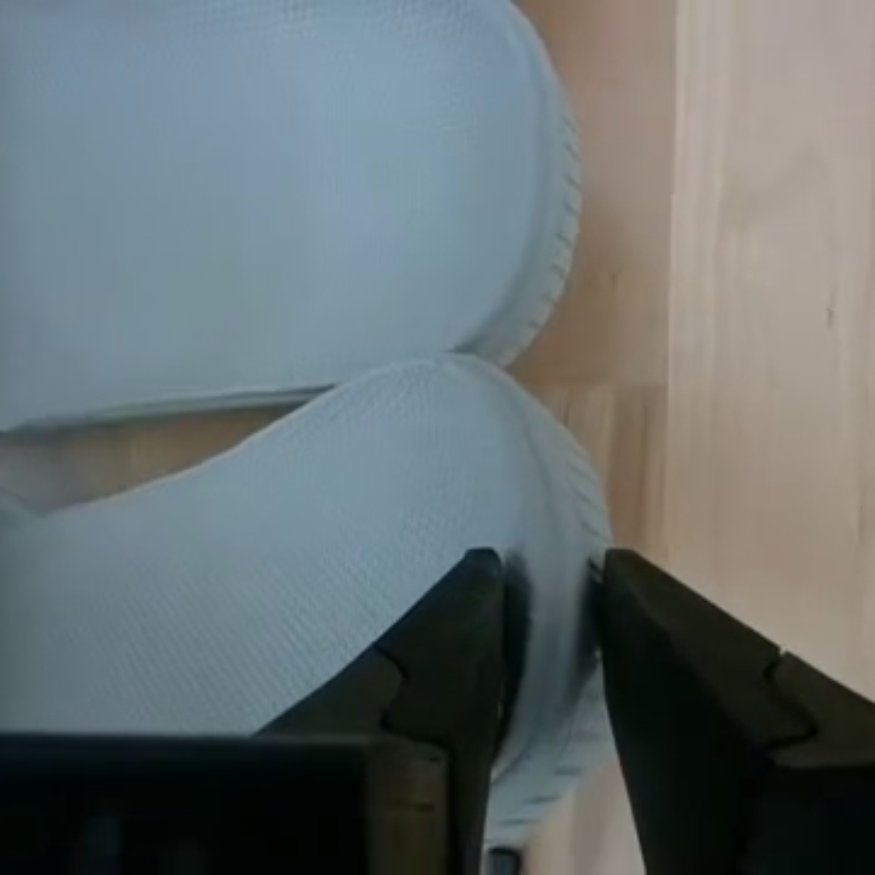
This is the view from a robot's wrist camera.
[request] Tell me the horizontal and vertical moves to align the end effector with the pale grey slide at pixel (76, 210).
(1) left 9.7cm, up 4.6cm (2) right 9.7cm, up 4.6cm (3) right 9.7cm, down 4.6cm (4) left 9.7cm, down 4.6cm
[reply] (1)
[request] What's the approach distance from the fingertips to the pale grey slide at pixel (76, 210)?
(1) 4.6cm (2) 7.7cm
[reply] (2)
